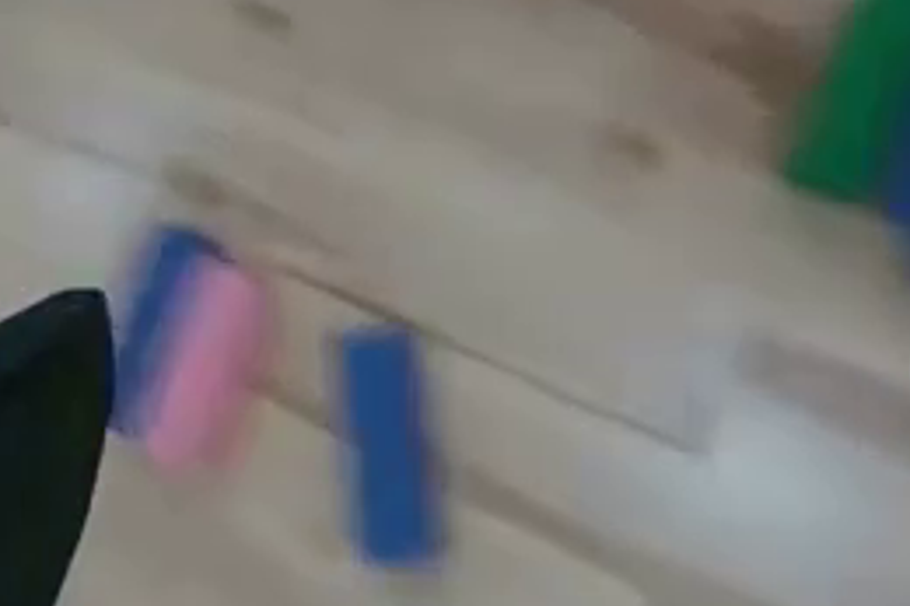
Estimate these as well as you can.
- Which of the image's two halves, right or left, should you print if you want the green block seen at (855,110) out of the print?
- left
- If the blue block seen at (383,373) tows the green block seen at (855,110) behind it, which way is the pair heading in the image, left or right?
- left
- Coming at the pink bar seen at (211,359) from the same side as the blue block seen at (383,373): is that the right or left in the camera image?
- right
